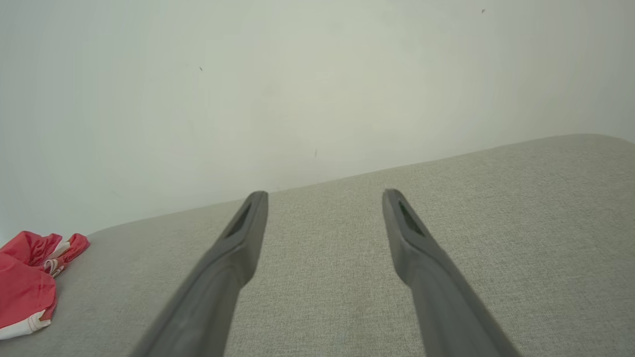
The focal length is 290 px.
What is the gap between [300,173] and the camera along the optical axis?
70.2 cm

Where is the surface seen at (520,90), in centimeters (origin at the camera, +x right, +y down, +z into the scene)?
(40.9, -17.8, 55.3)

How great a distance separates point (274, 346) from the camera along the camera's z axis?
233 millimetres

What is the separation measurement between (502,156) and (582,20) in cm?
34.3

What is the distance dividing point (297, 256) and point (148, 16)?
1.996 ft

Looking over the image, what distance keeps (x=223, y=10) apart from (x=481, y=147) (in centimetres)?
60.8

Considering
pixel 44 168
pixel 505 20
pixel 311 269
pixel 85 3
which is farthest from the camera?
pixel 44 168

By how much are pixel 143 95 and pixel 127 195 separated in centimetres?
29.4

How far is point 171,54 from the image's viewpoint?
64.1 centimetres

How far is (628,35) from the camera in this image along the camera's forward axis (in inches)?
18.93

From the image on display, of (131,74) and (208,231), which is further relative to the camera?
(131,74)

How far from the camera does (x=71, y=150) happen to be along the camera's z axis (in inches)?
30.84

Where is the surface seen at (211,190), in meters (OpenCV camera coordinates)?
(-0.272, 0.031, 0.762)

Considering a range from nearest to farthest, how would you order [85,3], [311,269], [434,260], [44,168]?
[434,260]
[311,269]
[85,3]
[44,168]

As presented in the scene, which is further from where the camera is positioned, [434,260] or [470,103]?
[470,103]

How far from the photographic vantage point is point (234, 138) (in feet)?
2.278

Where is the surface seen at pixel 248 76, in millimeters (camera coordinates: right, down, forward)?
(-145, -218, 631)

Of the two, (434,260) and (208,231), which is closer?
(434,260)

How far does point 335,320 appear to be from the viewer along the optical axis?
0.236m

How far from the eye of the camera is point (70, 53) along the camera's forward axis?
0.676 metres

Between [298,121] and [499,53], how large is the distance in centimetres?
42.7

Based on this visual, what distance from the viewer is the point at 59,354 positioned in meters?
0.301

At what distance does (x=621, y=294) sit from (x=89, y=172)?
1.048m
